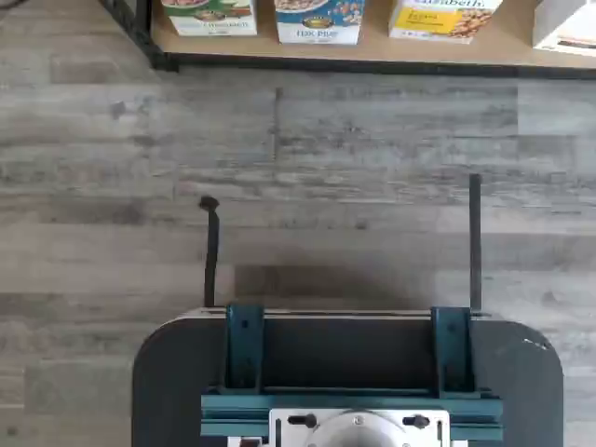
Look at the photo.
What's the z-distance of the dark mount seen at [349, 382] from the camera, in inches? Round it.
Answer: I'd estimate 26 inches.
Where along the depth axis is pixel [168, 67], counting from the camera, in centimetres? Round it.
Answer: Its depth is about 98 centimetres.
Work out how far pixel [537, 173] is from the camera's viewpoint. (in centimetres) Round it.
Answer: Depth: 98 centimetres.
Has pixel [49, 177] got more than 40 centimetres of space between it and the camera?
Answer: Yes.
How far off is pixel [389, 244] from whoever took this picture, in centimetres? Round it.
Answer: That's 98 centimetres.
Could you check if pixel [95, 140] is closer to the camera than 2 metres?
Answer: Yes.
